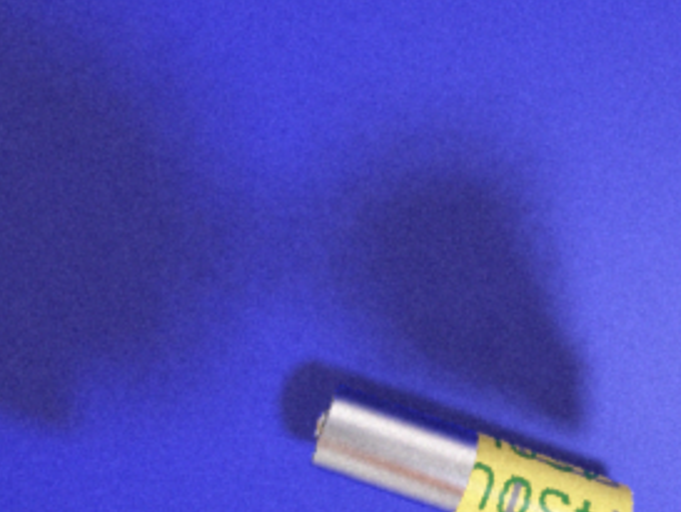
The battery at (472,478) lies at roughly 172 millimeters from the camera.
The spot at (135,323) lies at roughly 193 millimeters from the camera.
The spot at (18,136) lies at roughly 190 millimeters from the camera.
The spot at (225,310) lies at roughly 190 millimeters from the camera.
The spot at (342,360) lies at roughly 189 millimeters from the camera.
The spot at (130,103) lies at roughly 187 millimeters from the camera.
